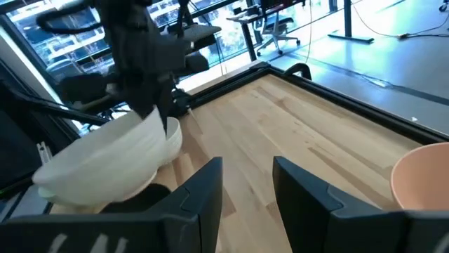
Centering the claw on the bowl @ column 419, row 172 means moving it 22.8 centimetres right and 9.5 centimetres down.
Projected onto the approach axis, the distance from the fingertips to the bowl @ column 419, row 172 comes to 14.9 centimetres.
